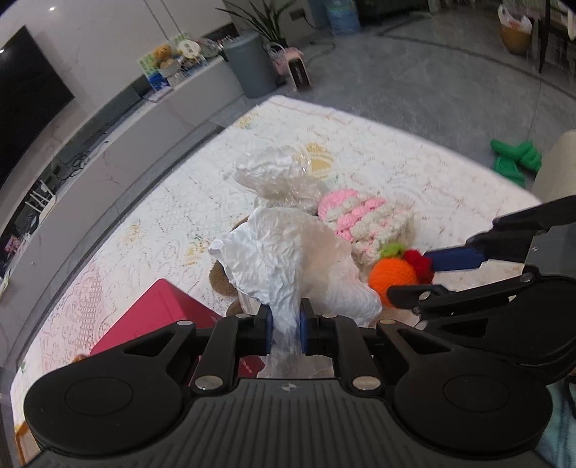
[INFO] the white plastic bag at (x=288, y=258)-the red box at (x=151, y=316) closer to camera: the white plastic bag
[INFO] distance camera to the point at (x=472, y=225): 0.234 metres
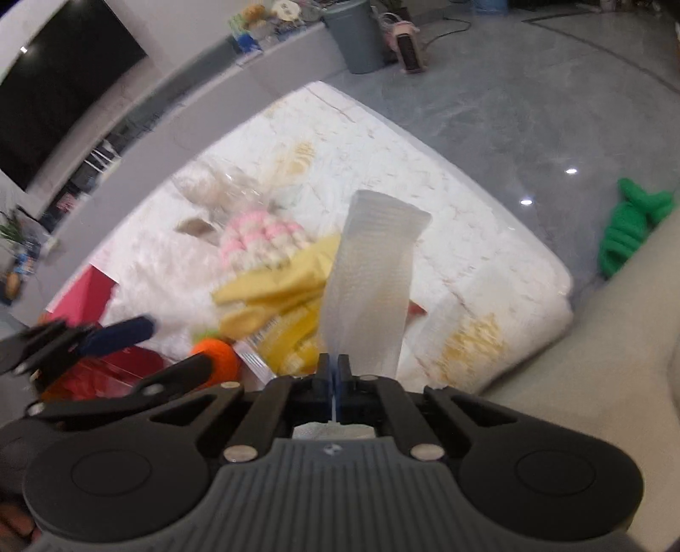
[INFO] the point at (x=577, y=221)-the white cloth at (x=374, y=280) closer to camera: the white cloth at (x=374, y=280)
[INFO] distance camera to the point at (x=456, y=69): 1.073 metres
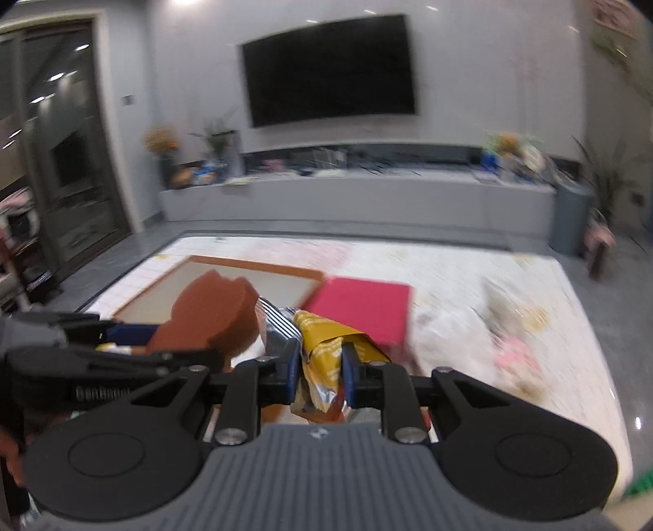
[INFO] the point at (x=403, y=133)-the red box at (x=363, y=311) closer to camera: the red box at (x=363, y=311)
[INFO] distance camera to the point at (x=329, y=236): 1.788 metres
